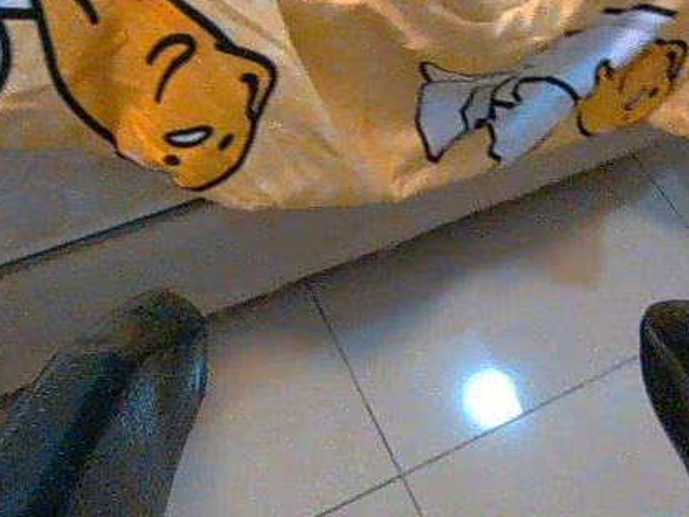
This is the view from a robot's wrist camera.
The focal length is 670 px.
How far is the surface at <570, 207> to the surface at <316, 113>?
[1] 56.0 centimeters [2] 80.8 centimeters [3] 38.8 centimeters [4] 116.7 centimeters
1
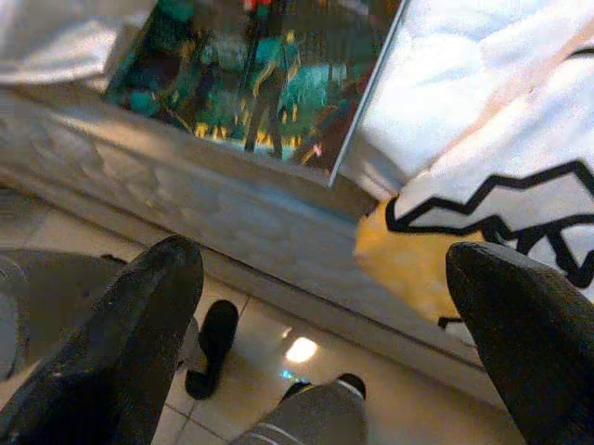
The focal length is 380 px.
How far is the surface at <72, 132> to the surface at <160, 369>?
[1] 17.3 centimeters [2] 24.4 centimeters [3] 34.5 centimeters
3
